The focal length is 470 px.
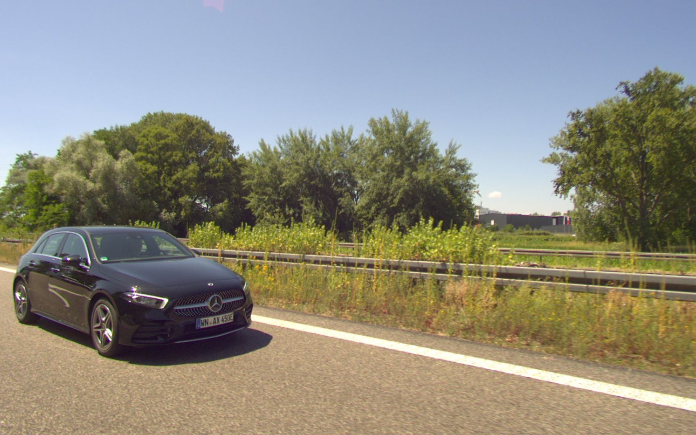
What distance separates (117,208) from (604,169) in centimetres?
7230

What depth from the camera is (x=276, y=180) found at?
148 ft

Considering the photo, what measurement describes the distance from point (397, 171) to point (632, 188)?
4303 cm

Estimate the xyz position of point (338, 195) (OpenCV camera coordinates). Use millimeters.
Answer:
(-922, -2050, 43991)

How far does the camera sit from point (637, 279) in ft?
20.8

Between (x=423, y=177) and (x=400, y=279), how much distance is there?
84.0 feet

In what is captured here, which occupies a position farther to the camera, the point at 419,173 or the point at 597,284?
the point at 419,173

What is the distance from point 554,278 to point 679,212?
72763 mm

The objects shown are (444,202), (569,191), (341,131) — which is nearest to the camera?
(444,202)

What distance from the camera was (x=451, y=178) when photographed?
4032 centimetres

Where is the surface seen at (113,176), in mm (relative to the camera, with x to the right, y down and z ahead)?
(-39302, -6604, 75152)

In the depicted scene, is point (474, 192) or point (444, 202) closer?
point (444, 202)

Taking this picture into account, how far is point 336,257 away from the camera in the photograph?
30.7 ft

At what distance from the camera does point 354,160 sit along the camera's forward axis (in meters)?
39.5

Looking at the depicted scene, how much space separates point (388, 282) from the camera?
833 cm

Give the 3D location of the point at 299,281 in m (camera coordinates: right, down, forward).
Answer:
(-1.03, 1.32, 9.80)

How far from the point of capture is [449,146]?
41.3m

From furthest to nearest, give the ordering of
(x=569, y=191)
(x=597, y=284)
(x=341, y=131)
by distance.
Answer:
(x=569, y=191) → (x=341, y=131) → (x=597, y=284)

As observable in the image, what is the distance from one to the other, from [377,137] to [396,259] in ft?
95.8

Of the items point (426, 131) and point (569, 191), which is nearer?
point (426, 131)

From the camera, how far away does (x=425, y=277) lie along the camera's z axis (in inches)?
319

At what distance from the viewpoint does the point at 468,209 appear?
133 feet

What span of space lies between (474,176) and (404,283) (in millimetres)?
35092
